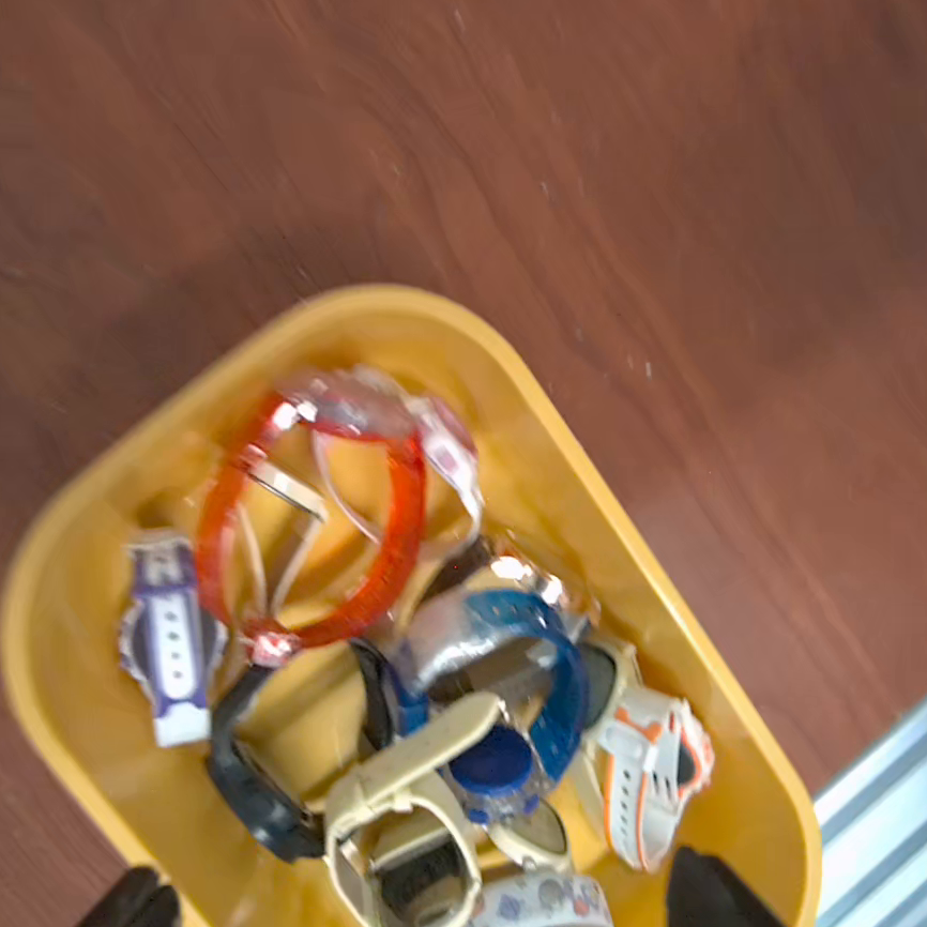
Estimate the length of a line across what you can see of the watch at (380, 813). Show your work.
True size ≈ 4.7 cm
Edges: (324, 807), (471, 825)
Apparent size = √((471 - 324)² + (825 - 807)²) = 148 px
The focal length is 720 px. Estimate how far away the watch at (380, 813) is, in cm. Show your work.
Distance = focal length · true size / apparent size = 720 · 4.7 / 148 = 22.9 cm
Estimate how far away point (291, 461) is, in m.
0.252
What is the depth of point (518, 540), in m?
0.265
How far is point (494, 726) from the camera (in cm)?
24.2
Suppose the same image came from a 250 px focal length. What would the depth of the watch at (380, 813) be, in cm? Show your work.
Distance = focal length · true size / apparent size = 250 · 4.7 / 148 = 7.9 cm
